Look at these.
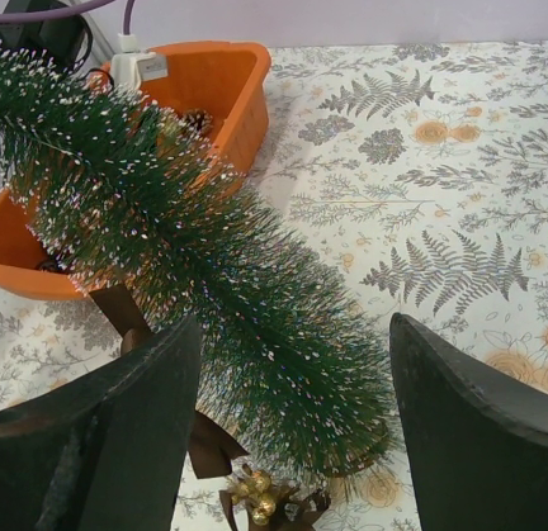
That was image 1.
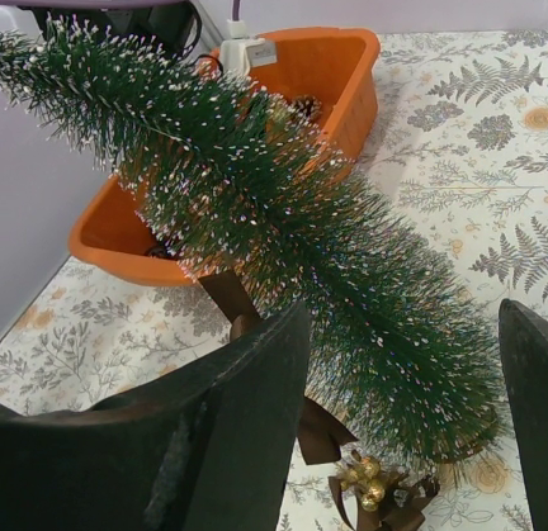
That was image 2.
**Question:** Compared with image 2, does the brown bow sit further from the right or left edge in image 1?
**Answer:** right

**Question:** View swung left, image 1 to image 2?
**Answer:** yes

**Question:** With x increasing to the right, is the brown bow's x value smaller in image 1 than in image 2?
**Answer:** yes

